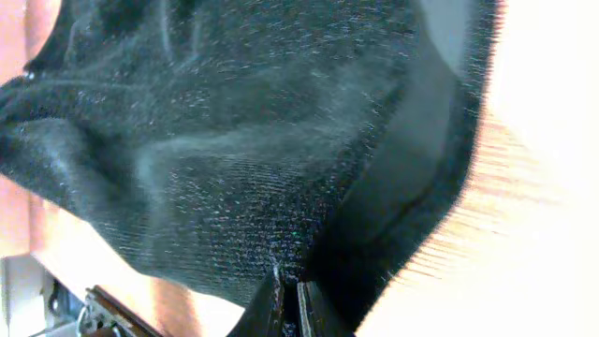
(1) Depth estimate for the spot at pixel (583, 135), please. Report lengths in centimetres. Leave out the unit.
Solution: 16.6
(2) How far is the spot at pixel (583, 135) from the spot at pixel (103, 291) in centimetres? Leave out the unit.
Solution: 65.9
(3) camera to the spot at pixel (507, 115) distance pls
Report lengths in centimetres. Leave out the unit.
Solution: 18.5
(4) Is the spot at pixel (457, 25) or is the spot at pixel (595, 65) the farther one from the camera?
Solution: spot at pixel (457, 25)
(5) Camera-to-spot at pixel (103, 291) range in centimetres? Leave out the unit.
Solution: 52.8
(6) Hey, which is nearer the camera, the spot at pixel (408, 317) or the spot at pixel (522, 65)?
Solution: spot at pixel (522, 65)
